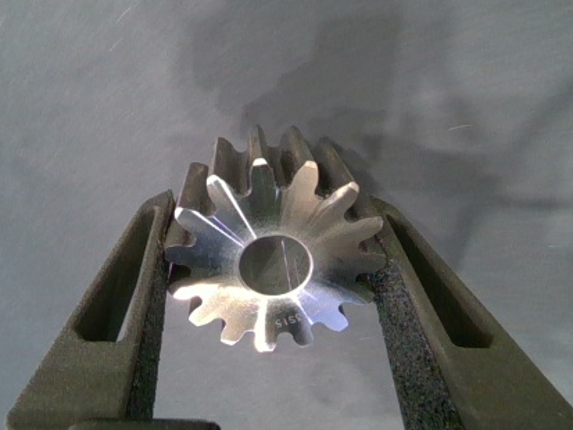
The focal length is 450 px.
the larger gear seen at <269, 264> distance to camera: 0.10 metres
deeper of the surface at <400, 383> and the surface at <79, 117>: The surface at <79, 117>
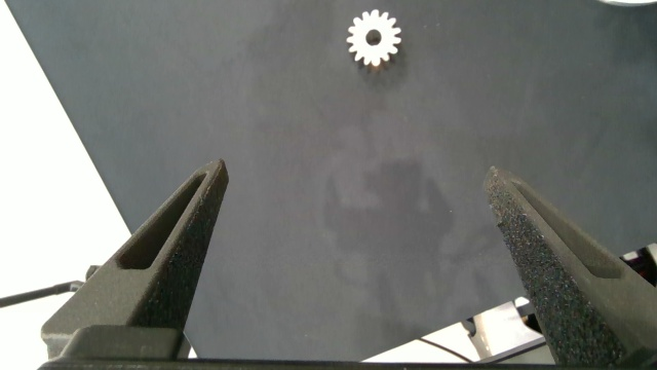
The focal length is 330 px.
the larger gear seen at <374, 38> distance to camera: 0.33 metres
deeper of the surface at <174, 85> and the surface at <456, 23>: The surface at <174, 85>
